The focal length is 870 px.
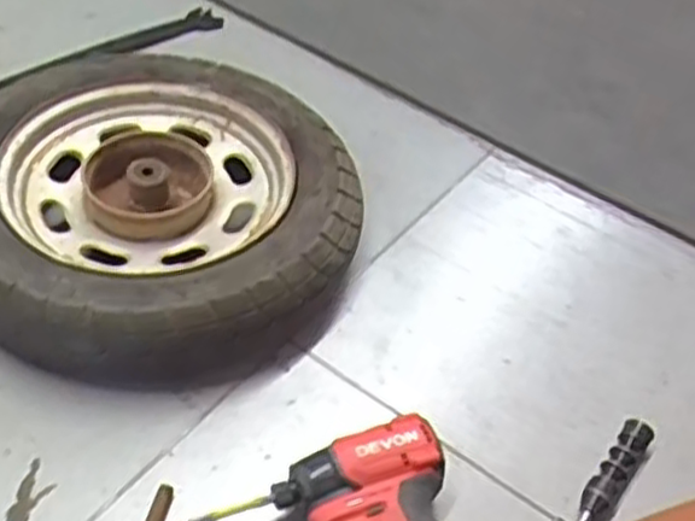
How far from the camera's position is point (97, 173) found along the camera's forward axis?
0.837 m

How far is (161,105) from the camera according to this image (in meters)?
0.921

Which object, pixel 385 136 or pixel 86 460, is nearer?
pixel 86 460

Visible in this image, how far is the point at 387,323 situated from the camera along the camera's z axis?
0.816 meters

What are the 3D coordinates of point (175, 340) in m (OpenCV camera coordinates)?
(-0.136, 0.064, 0.682)

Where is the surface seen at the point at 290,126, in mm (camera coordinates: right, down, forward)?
(-60, -140, 899)

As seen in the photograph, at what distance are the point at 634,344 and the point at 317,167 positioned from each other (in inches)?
13.56

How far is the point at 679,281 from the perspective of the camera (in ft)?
3.037

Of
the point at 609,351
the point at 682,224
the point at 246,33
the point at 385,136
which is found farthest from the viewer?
the point at 246,33

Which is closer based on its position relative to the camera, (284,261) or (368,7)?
(284,261)

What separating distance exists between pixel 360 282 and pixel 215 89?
0.276 metres

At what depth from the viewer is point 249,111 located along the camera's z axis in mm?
912

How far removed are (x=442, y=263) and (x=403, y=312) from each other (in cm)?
9.1

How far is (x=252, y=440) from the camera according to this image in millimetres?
700

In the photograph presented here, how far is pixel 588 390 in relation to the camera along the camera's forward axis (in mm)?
783

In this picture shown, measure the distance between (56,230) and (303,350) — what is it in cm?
25.5

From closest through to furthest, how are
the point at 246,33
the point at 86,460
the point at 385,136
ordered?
the point at 86,460
the point at 385,136
the point at 246,33

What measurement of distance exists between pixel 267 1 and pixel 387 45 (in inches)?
11.96

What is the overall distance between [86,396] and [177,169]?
0.274 metres

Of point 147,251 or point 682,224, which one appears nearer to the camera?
point 147,251

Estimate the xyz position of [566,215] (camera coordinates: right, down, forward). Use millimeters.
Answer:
(241, -50, 967)

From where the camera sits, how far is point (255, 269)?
0.731 m

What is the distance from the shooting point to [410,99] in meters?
1.104
